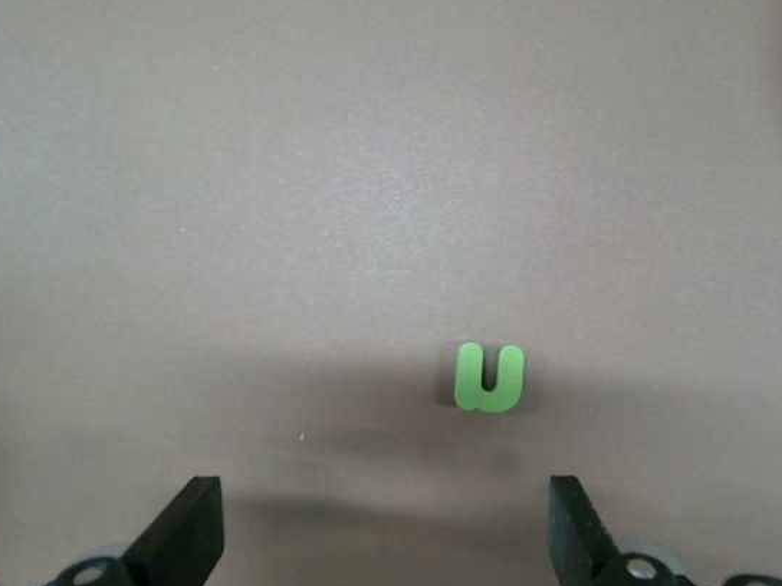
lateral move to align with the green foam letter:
Right: 3.7 cm.
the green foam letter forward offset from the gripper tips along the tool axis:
3.4 cm.
